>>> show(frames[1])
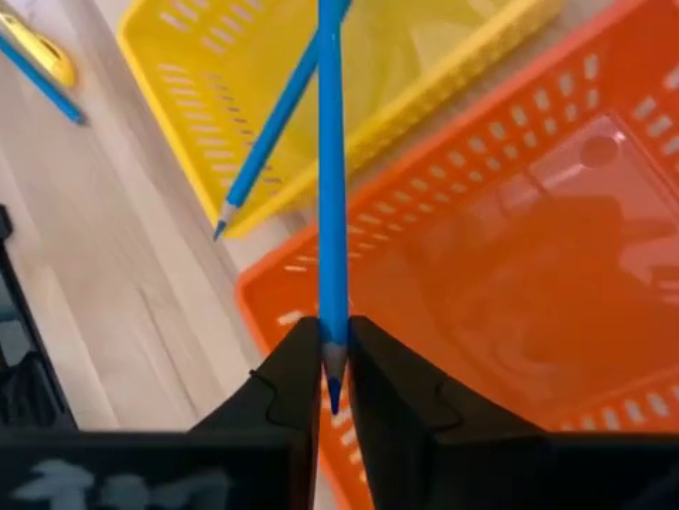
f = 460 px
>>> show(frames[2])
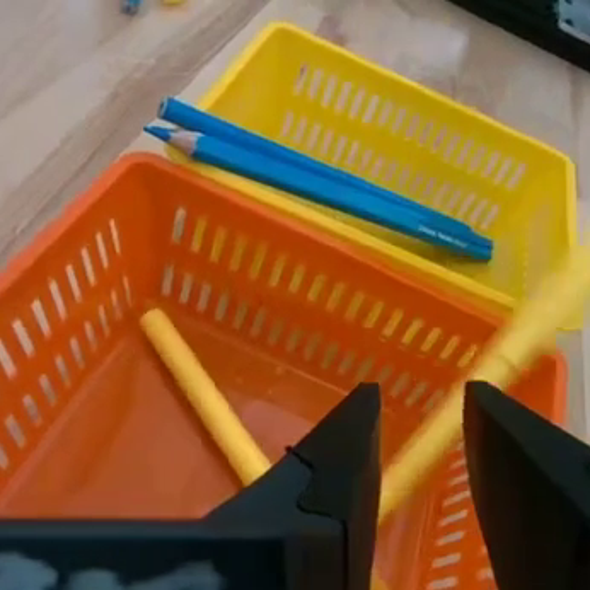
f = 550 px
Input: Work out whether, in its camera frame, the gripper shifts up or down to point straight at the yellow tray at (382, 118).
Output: up
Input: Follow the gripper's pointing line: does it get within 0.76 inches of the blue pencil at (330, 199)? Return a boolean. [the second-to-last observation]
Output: false
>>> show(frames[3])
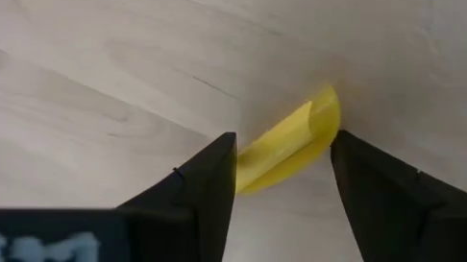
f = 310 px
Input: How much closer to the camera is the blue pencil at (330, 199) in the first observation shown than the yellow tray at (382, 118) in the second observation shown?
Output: 6.1 inches
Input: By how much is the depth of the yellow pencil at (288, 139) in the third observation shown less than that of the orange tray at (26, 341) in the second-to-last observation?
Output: 1.7 inches
